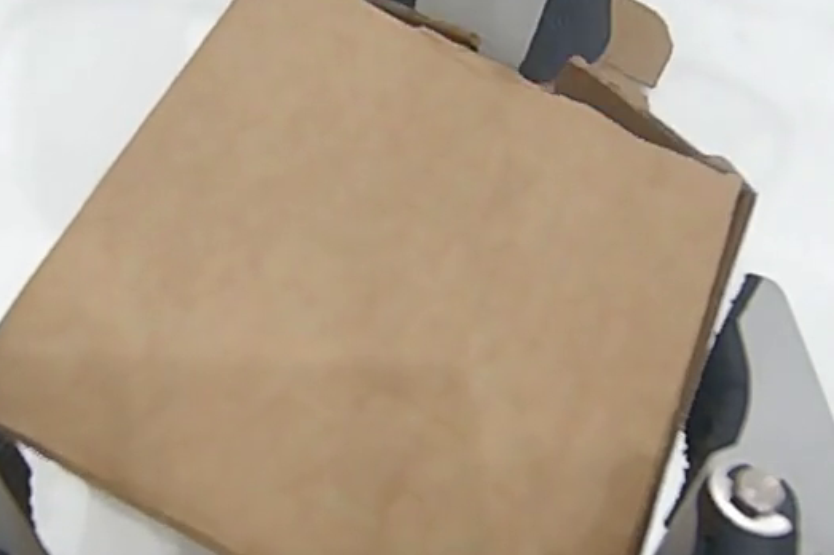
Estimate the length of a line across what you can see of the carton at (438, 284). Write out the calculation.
Real size ≈ 8.2 cm
Opposite edges: (143, 124), (680, 415)
Size in the image = √((680 − 143)² + (415 − 124)²) = 611 px
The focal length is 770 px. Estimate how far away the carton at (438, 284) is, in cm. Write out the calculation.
Depth = focal length × real size / size in the image = 770 × 8.2 / 611 = 10.3 cm
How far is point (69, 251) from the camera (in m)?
0.095
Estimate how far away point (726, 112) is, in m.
0.221
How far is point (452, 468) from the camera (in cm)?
9.0
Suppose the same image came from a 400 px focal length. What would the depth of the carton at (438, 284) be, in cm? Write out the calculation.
Depth = focal length × real size / size in the image = 400 × 8.2 / 611 = 5.4 cm
